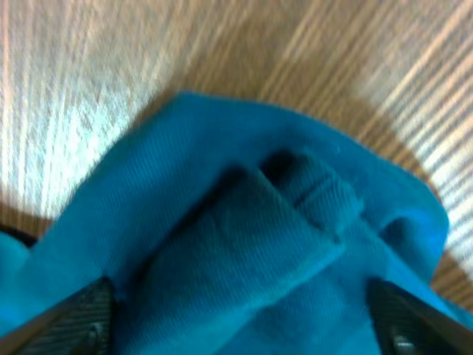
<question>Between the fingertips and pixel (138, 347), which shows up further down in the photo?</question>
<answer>pixel (138, 347)</answer>
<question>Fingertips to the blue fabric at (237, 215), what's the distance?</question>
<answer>about 3.0 cm</answer>
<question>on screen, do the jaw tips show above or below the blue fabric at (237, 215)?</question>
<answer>below</answer>
